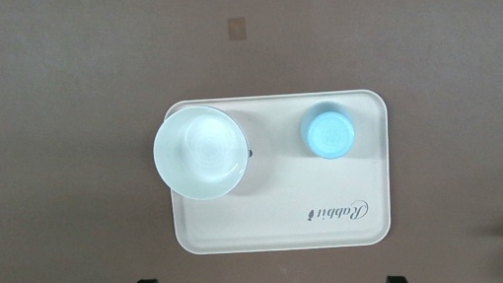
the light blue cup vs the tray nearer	The light blue cup
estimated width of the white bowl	11.9 cm
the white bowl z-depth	51.5 cm
